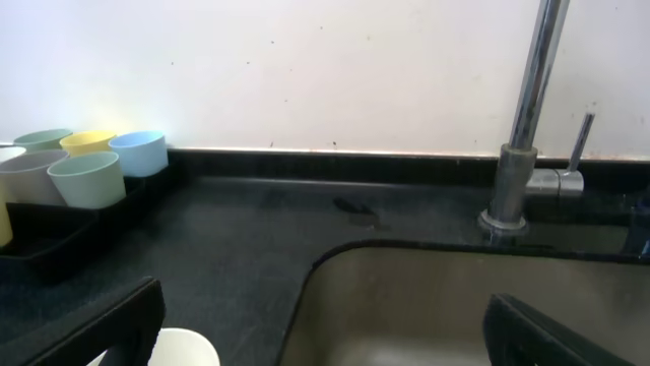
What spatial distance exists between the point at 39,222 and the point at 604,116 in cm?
73.5

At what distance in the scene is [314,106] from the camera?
19.13 inches

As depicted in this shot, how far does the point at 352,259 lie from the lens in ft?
1.210

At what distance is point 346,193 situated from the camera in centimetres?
49.4

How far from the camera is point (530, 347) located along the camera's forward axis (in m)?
0.078

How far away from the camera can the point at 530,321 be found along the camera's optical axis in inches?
3.07

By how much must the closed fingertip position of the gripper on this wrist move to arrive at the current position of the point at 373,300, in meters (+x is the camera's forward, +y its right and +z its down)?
(0.220, 0.047, 0.074)

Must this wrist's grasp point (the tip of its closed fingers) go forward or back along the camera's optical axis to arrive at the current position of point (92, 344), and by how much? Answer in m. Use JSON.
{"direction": "back", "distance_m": 0.029}

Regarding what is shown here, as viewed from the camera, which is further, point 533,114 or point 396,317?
point 533,114

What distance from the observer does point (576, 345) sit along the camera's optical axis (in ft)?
0.224

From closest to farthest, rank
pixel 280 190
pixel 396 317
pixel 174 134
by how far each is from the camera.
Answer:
1. pixel 396 317
2. pixel 280 190
3. pixel 174 134

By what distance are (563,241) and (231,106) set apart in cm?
47.2

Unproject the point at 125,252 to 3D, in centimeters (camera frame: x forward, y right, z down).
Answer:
(39.6, -23.7, 7.9)

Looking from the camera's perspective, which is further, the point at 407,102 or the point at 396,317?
the point at 407,102

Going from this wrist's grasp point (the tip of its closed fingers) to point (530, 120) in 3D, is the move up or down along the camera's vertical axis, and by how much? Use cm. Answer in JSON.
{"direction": "up", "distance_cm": 10.4}

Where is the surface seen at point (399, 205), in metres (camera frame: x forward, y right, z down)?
(0.459, 0.105, 0.027)

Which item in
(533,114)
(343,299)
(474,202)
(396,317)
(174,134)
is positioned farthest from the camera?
(174,134)

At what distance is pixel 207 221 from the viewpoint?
1.473ft

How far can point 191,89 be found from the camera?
0.507 metres

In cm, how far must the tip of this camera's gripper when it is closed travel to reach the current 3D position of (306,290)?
24.3

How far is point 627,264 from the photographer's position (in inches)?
13.49

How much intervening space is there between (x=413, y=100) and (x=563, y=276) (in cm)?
27.1

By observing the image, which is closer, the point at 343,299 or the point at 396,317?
the point at 396,317

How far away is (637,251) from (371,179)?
1.032 feet

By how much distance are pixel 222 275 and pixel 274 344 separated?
11.0cm

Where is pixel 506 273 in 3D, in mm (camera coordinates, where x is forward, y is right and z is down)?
(341, 189, 90)

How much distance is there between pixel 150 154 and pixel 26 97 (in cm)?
29.1
